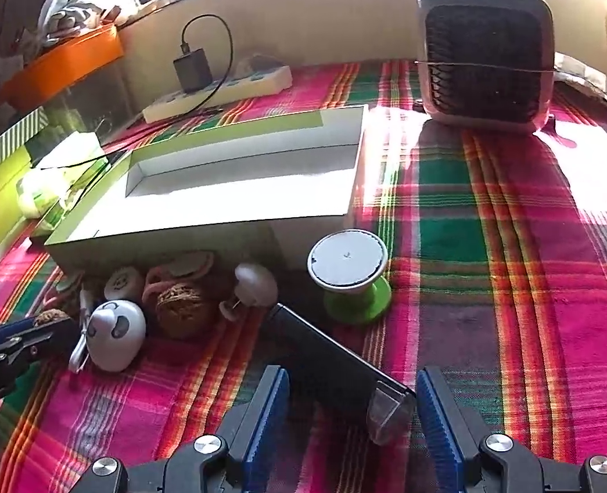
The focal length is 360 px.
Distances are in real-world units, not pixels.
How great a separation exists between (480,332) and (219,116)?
16.38 inches

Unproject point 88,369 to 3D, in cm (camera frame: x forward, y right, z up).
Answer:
(17.7, -13.2, -6.8)

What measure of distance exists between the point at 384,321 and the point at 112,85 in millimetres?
712

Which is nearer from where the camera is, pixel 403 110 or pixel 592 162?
pixel 592 162

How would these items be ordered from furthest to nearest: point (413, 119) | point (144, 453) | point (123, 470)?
1. point (413, 119)
2. point (144, 453)
3. point (123, 470)

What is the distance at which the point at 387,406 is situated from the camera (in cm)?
11.1

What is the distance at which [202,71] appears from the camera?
1.699ft

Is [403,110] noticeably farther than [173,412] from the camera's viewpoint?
Yes

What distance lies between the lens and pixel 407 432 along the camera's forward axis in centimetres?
11.7

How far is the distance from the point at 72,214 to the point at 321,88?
344 mm

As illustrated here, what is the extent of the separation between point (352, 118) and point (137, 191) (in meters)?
0.22

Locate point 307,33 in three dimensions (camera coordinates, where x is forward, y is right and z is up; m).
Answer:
(0.532, -0.004, 0.363)

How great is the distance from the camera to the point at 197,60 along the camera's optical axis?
19.63 inches

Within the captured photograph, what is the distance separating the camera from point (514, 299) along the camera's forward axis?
5.78 inches

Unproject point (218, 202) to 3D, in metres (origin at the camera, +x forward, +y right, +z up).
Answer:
(0.267, -0.065, 0.034)

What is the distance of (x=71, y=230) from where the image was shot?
10.28 inches

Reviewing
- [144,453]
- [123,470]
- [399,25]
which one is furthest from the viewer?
[399,25]

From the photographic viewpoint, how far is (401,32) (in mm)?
492

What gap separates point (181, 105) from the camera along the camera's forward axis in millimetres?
522

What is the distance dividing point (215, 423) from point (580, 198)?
10.15 inches

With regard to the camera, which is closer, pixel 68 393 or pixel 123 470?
pixel 123 470

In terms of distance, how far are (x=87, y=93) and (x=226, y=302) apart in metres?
0.61

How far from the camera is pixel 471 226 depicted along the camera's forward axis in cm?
19.0
